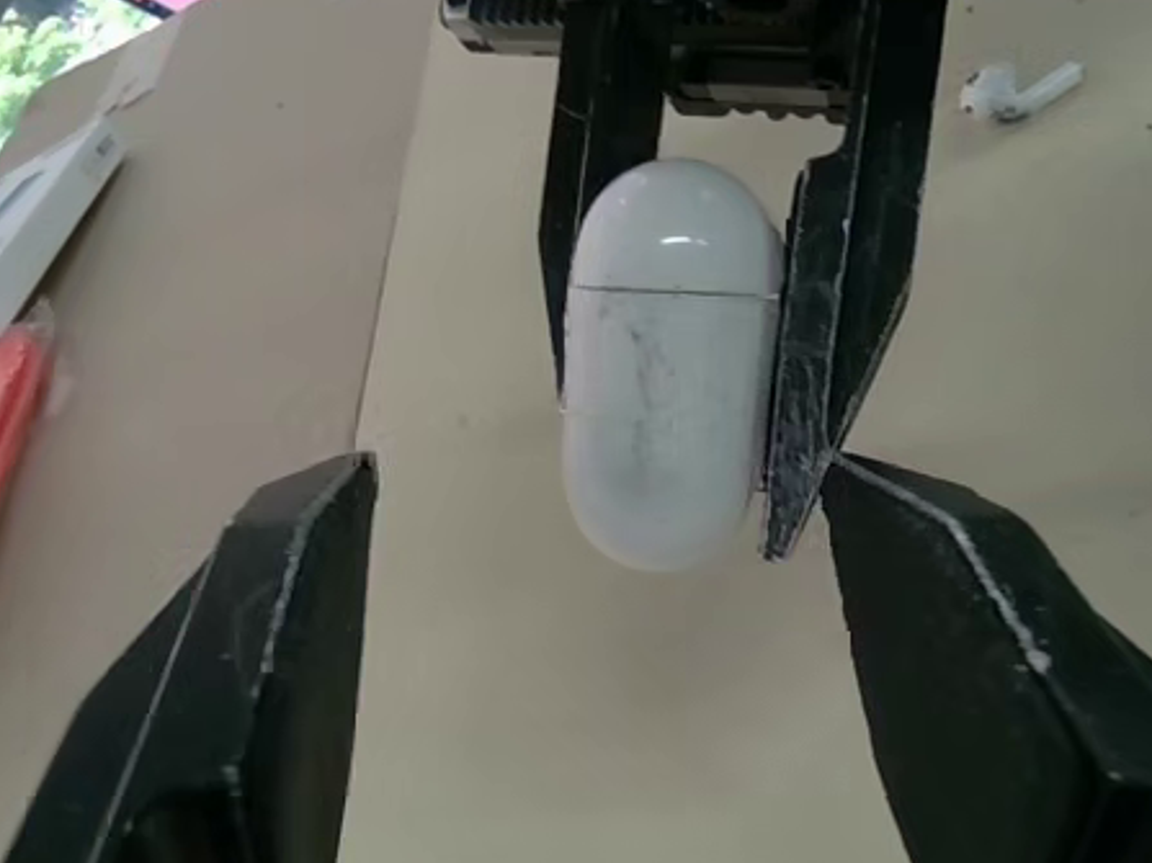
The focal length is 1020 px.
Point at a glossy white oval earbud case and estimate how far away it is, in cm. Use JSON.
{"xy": [679, 264], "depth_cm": 11.3}
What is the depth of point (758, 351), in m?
0.12
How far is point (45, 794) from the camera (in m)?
0.06
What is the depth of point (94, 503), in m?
0.37
